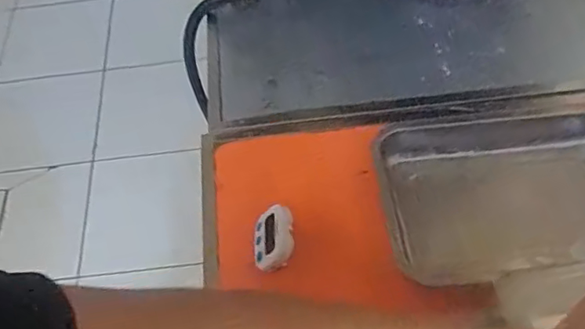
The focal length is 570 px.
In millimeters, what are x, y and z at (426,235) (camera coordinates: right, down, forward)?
(167, 88, 710)

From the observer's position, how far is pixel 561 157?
27.80 inches

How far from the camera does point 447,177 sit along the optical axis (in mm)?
715

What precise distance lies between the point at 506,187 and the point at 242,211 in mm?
331

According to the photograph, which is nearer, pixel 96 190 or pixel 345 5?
pixel 345 5

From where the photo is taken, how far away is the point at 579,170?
70.1cm

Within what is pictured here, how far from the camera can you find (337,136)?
72.4 centimetres

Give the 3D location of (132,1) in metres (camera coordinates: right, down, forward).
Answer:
(-0.612, -0.624, 2.178)

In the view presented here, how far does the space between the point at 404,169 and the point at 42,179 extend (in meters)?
1.42

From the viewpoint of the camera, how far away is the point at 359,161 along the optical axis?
27.68 inches

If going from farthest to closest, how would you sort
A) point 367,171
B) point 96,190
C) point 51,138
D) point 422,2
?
point 51,138, point 96,190, point 422,2, point 367,171

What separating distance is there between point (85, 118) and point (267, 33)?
1.37m

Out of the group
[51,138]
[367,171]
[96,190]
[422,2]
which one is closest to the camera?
[367,171]

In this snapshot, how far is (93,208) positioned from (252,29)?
3.831 ft

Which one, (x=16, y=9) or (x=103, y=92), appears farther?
(x=16, y=9)

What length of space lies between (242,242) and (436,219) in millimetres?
243

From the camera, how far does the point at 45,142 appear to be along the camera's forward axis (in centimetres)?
214.5

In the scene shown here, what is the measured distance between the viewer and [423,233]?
0.71 m

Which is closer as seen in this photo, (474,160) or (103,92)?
(474,160)

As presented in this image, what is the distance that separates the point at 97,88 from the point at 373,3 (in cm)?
135.0

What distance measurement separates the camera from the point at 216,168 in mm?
727

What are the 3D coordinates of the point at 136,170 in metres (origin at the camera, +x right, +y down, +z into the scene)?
(-0.504, 0.019, 1.840)

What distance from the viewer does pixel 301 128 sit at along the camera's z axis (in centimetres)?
76.8
